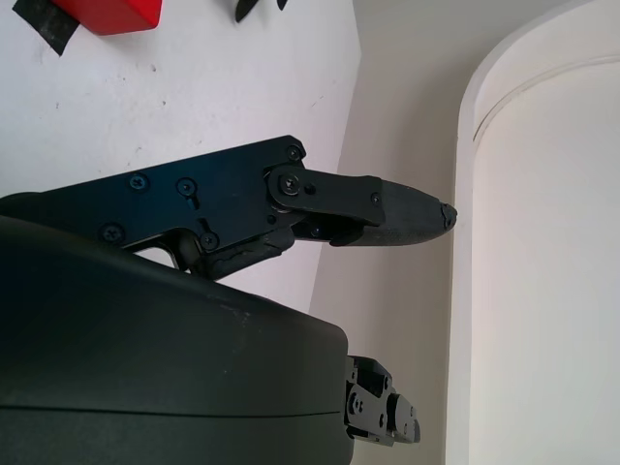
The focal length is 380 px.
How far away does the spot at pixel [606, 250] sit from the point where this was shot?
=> 0.631m
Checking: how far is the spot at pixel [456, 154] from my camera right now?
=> 0.701m
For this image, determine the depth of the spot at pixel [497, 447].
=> 0.575m
